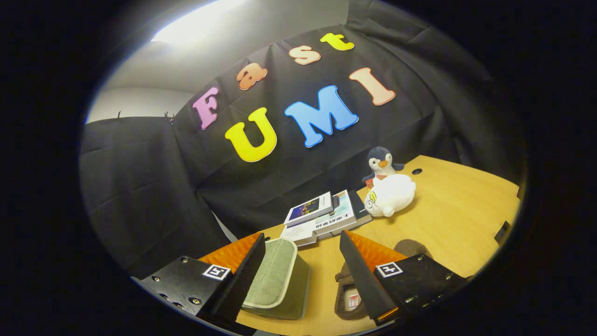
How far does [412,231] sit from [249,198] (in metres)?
0.973

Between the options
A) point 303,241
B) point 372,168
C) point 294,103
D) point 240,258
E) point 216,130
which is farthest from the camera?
point 216,130

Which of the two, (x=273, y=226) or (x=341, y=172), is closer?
(x=341, y=172)

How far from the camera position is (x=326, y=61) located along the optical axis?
0.699m

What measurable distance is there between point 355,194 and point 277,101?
76.5cm

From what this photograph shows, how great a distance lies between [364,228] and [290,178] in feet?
1.918

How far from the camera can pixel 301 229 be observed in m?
0.582

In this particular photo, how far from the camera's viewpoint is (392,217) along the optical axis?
450 mm

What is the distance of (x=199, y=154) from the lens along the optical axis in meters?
0.996

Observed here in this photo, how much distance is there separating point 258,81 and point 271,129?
0.425m

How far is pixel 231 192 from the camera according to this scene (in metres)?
1.028

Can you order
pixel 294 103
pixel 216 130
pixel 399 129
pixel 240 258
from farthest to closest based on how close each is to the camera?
1. pixel 216 130
2. pixel 294 103
3. pixel 399 129
4. pixel 240 258

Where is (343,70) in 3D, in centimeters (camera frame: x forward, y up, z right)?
(70.1, 71.8, 24.5)

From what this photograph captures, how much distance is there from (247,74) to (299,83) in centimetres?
42.0

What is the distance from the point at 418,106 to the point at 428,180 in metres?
0.525

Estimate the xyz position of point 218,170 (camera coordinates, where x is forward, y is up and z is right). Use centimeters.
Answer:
(100.3, 3.2, -61.5)

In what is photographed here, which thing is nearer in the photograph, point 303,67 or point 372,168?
point 372,168

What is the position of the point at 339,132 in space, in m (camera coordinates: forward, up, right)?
(0.829, 0.273, 0.210)

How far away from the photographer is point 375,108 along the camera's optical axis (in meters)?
0.729

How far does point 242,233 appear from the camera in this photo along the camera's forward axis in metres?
1.107

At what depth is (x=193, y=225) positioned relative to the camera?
2.752 ft

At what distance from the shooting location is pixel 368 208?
1.680 feet

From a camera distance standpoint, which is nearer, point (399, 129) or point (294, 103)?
point (399, 129)
